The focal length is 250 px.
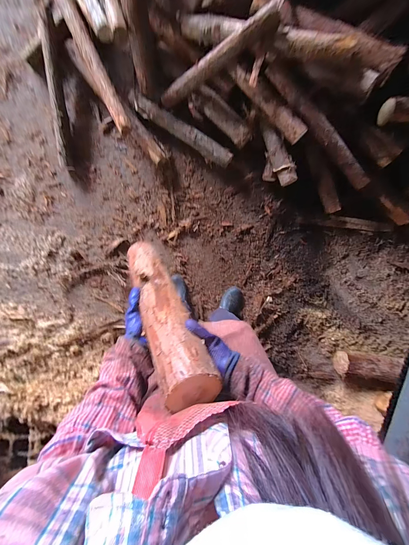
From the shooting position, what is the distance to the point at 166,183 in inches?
46.94

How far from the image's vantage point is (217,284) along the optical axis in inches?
51.59

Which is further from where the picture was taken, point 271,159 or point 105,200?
point 105,200

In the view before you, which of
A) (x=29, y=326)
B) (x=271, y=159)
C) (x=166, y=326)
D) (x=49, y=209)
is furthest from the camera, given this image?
(x=29, y=326)

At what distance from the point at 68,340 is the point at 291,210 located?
136.1 cm

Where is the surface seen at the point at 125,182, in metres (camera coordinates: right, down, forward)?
(-0.378, -0.431, 1.193)

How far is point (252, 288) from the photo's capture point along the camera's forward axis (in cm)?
130.8

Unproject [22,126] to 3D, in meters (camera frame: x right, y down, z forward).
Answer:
(-0.828, -0.663, 1.129)

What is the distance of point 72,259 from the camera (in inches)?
49.25

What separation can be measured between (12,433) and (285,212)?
2043 millimetres

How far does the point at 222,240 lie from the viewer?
4.155 feet

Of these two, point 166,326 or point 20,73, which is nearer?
point 166,326

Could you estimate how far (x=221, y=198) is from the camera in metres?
1.226

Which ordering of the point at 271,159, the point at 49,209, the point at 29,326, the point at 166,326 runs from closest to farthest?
1. the point at 166,326
2. the point at 271,159
3. the point at 49,209
4. the point at 29,326

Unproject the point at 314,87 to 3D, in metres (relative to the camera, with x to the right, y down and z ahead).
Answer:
(0.426, -0.716, 0.960)

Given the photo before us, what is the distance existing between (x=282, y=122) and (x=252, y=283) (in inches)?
28.75

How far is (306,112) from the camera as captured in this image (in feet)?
3.209

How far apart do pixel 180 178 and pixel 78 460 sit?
45.24 inches

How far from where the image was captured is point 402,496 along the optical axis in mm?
177

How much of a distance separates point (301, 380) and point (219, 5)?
181.0 cm

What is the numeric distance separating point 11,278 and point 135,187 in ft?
2.621

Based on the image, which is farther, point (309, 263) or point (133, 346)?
point (309, 263)

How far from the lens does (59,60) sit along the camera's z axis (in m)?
1.041
